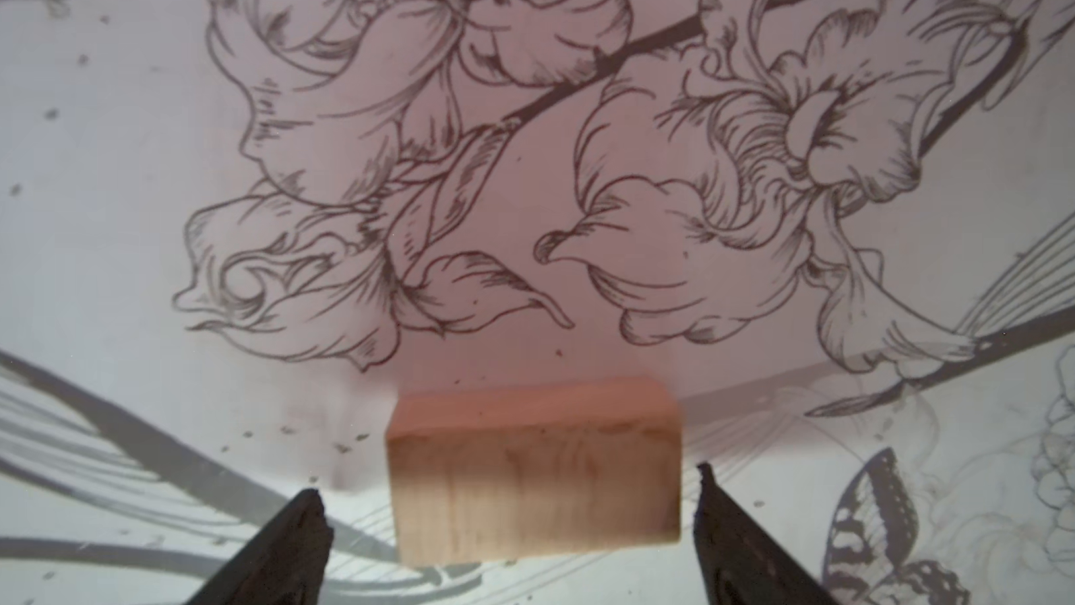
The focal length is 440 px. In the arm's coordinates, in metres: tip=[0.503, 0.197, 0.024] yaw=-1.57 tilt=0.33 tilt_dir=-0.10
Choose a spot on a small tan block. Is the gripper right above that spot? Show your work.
Small tan block: pixel (543, 469)
Spot straight below the gripper: (512, 515)
Error right in the image ≈ 0.006 m
Error up in the image ≈ 0.012 m
Image right, in the arm's axes = (cos(yaw), sin(yaw)) = (cos(-1.57), sin(-1.57)) = (0.001, -1.000)
Image up, in the arm's axes = (-sin(yaw), cos(yaw)) = (1.000, 0.001)
Move = error right × image right + error up × image up = 0.006 × (0.001, -1.000) + 0.012 × (1.000, 0.001) = (0.012, -0.006) m
New position = tip + move = (0.503, 0.197) + (0.012, -0.006) = (0.515, 0.191) m
Distance to move = √(0.012² + (-0.006)²) = 0.013 m
Lined up (within 0.02 m)? 0.013 < 0.02, so yes
